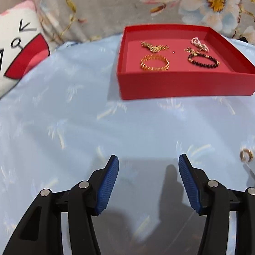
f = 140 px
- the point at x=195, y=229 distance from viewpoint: 8.8 cm
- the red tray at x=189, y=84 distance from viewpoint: 17.4 cm
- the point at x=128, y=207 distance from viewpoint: 11.2 cm
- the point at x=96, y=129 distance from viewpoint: 17.5 cm
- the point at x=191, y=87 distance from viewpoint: 17.9 cm
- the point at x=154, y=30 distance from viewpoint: 30.2 cm
